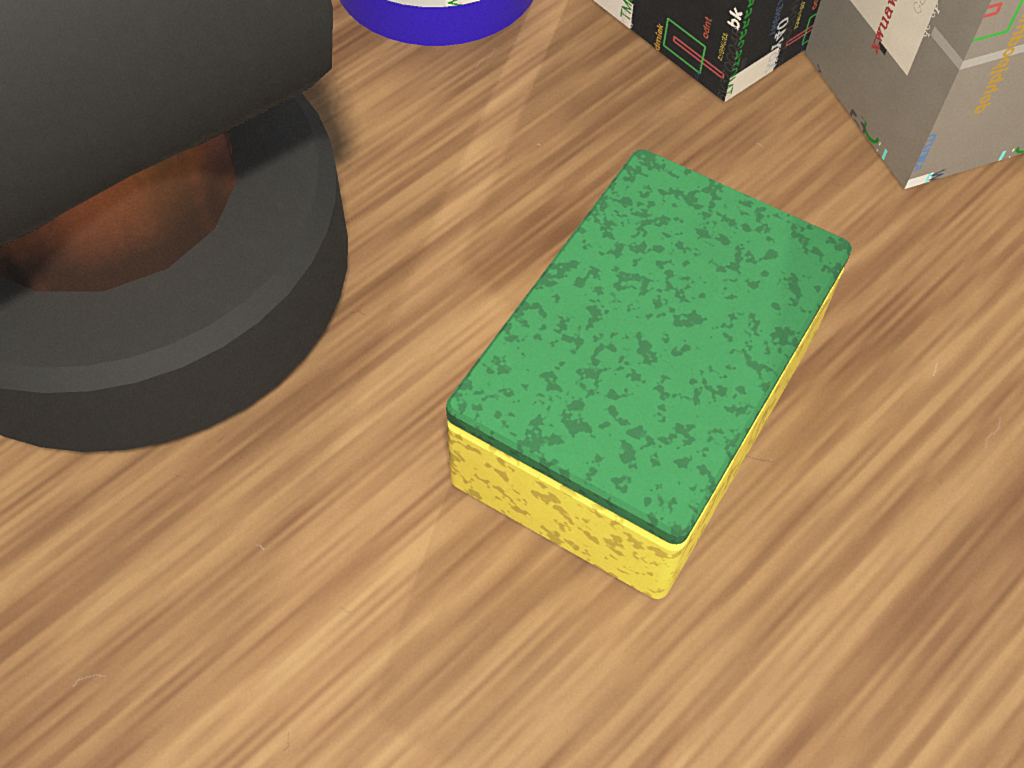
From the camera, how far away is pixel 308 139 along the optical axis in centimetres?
28.3

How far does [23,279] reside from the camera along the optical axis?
0.26 meters

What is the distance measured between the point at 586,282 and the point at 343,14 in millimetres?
153

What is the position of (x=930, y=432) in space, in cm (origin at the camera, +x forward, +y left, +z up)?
(28.2, -10.4, -1.2)

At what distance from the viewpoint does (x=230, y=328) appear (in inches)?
10.08

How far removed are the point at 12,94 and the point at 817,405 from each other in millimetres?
194

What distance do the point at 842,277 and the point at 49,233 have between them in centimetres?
19.8

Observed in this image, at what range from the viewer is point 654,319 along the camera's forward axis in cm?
25.4

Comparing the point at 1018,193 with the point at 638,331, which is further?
the point at 1018,193

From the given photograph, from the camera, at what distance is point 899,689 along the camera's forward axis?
0.25 meters

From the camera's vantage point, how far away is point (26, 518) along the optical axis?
0.875ft

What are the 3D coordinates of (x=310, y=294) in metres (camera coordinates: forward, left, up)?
(0.275, 0.048, 0.022)

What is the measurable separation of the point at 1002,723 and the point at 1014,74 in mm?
163

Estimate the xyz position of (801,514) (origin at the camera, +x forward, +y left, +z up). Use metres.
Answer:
(0.270, -0.069, -0.031)

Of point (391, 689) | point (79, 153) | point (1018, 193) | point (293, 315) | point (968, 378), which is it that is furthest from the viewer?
point (1018, 193)

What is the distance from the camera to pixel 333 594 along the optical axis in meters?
0.26

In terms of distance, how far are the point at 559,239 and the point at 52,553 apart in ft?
0.49

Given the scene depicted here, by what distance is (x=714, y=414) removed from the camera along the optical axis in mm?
241

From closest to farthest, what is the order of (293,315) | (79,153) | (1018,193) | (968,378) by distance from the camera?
(79,153) < (293,315) < (968,378) < (1018,193)

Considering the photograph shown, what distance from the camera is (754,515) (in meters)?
0.27

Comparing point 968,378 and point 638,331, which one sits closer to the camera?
point 638,331

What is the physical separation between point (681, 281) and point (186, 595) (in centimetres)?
13.3
